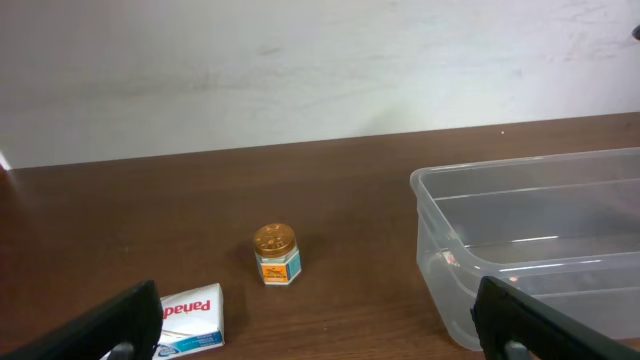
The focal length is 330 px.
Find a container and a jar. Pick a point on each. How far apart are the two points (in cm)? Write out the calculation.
Container: pixel (530, 220), depth ≈ 32.5 cm
Jar: pixel (274, 238), depth ≈ 29.9 cm
Offset across the image ≈ 25.5 cm
Depth offset = 32.5 − 29.9 = 2.6 cm
Distance = √(offset across the image² + depth offset²) = √(25.5² + 2.6²) = 25.6 cm
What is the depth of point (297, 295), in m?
0.305
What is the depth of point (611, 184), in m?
0.309
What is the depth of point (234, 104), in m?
0.583
